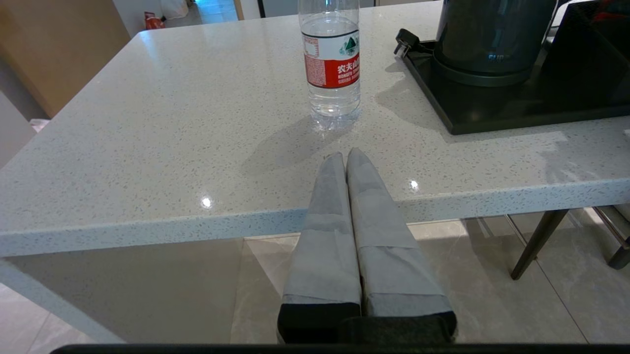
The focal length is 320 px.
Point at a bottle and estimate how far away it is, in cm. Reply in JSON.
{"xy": [329, 16], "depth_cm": 29.7}
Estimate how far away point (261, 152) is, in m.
0.375
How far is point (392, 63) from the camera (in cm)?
50.8
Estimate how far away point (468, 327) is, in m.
1.036
